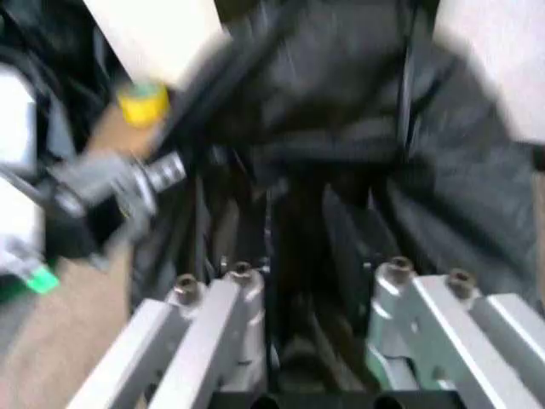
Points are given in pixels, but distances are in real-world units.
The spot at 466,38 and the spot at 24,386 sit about 932 mm from each other.
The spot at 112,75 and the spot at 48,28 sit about 167 mm from each other.
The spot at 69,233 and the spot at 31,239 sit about 19 mm from each other.
